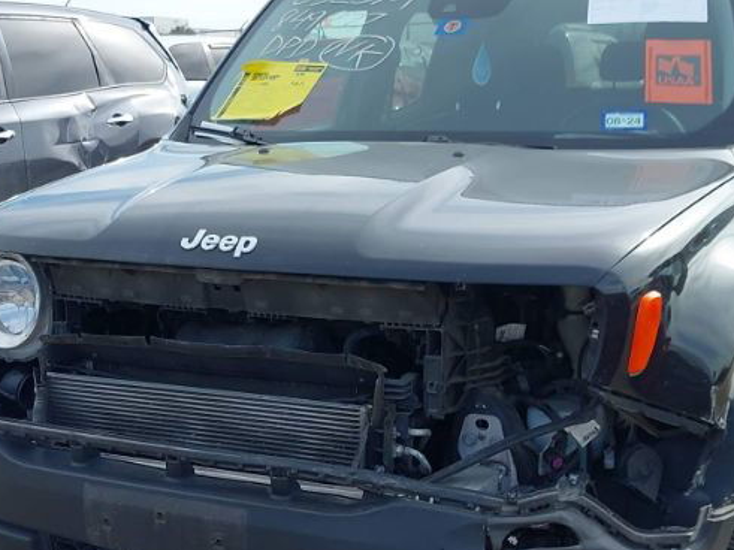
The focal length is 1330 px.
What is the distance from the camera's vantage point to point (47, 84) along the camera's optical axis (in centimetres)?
821

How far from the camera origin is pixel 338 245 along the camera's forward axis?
8.71 feet

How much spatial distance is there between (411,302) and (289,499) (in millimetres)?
459

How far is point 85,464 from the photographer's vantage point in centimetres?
281

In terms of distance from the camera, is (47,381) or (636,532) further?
(47,381)

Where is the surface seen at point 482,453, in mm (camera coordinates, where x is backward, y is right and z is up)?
(-2561, 222, -345)

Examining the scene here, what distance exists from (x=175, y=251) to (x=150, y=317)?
1.25ft

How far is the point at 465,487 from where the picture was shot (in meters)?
2.54

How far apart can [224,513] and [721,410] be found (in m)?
1.03

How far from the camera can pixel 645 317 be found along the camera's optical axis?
2.55 m

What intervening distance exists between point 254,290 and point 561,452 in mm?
707

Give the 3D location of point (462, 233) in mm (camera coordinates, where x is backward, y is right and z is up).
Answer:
(-2666, 188, 80)

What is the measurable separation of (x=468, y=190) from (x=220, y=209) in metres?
0.56

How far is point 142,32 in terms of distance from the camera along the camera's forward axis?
9.29 m

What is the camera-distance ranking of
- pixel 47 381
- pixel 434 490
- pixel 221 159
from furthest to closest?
pixel 221 159
pixel 47 381
pixel 434 490

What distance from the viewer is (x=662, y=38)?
3.86 metres

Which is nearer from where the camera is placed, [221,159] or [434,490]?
[434,490]

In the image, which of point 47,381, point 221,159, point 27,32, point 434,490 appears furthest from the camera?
point 27,32

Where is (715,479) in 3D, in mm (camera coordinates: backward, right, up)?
(-2733, 710, -418)

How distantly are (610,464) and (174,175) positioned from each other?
1343mm

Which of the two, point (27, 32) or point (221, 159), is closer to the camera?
point (221, 159)

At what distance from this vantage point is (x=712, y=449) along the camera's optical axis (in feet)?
9.02

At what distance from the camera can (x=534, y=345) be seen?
9.16 ft
